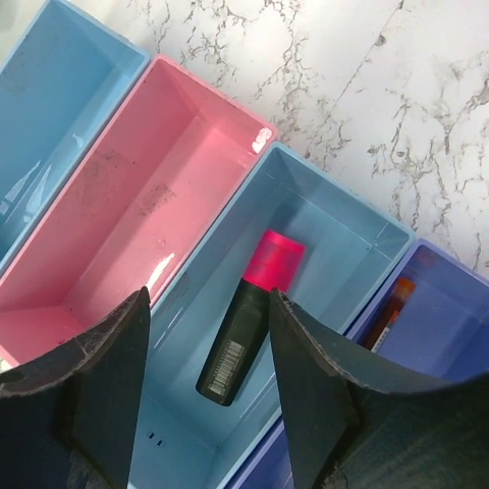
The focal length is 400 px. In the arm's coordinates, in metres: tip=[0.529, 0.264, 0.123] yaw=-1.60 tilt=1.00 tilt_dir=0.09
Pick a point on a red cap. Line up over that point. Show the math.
Red cap: at (273, 265)
Going straight down, the gripper lands at: (236, 298)
Error right in the image: about 0.021 m
Error up in the image: about 0.018 m
Image right, in the arm's axes = (cos(yaw), sin(yaw)) = (cos(-1.60), sin(-1.60)) = (-0.029, -1.000)
Image up, in the arm's axes = (-sin(yaw), cos(yaw)) = (1.000, -0.029)
Move = error right * image right + error up * image up = 0.021 * (-0.029, -1.000) + 0.018 * (1.000, -0.029) = (0.017, -0.022) m
New position = tip + move = (0.529, 0.264) + (0.017, -0.022) = (0.546, 0.242) m
Length of the move = sqrt(0.017^2 + (-0.022)^2) = 0.028 m
Lined up to begin with (within 0.02 m)? 0.028 >= 0.02, so no
